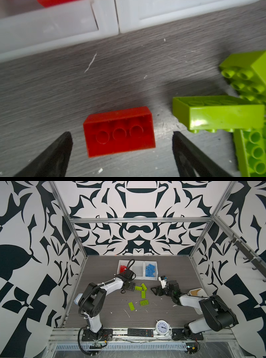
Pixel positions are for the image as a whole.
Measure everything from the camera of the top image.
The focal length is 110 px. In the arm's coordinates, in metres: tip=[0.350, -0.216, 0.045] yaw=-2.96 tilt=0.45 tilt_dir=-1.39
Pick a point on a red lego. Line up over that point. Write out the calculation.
Red lego: pixel (119, 131)
Going straight down, the gripper lands at: (119, 132)
Error right in the picture ~ 0.000 m
Error up in the picture ~ -0.001 m
Picture right, in the arm's axes = (cos(yaw), sin(yaw)) = (cos(-2.96), sin(-2.96)) = (-0.984, -0.181)
Picture up, in the arm's axes = (-sin(yaw), cos(yaw)) = (0.181, -0.984)
Move = error right * picture right + error up * picture up = 0.000 * (-0.984, -0.181) + (-0.001) * (0.181, -0.984) = (0.000, 0.001) m
Target = tip + move = (0.350, -0.216) + (0.000, 0.001) = (0.350, -0.215) m
Length of the move = sqrt(0.000**2 + 0.001**2) = 0.001 m
Lined up before moving (within 0.02 m)? 0.001 < 0.02, so yes
